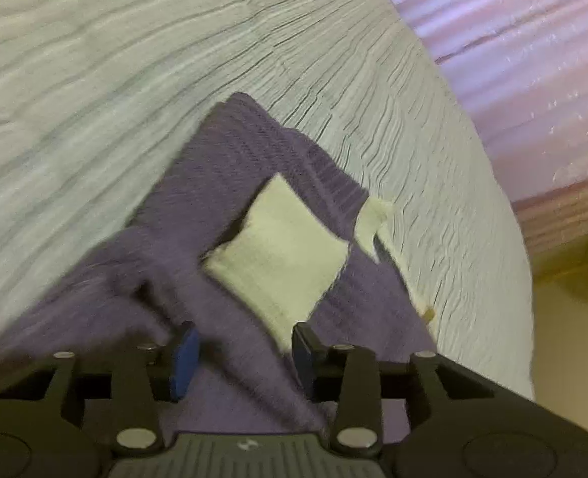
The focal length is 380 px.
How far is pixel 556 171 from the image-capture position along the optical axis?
131.3 cm

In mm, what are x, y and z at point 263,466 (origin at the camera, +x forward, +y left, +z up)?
(56, 4, -39)

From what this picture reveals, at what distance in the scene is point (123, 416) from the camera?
64 millimetres

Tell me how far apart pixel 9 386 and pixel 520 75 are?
1.579m

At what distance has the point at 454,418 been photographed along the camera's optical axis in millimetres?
66

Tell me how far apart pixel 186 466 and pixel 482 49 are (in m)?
1.496

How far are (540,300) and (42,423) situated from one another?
2219mm

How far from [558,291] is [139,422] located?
7.213ft

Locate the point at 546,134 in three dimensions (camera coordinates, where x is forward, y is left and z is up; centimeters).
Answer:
(124.8, -104.9, 42.2)

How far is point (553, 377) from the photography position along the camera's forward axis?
5.131ft

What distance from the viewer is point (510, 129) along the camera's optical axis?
130.0cm

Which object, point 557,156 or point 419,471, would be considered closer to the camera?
point 419,471

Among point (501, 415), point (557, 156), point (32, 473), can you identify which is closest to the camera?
point (32, 473)

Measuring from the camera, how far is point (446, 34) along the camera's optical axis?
1.141m

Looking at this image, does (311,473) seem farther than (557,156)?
No

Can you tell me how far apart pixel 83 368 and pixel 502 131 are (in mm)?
1602

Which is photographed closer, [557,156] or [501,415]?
[501,415]

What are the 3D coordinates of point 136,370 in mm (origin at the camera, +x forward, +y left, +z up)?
(84, 39, -33)

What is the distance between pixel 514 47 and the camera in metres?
1.088

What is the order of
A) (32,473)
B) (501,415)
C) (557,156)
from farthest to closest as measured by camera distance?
(557,156) > (501,415) > (32,473)

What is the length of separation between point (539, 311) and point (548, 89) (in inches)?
46.36

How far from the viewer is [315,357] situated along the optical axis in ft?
0.345

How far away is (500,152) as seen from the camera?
1.375 meters
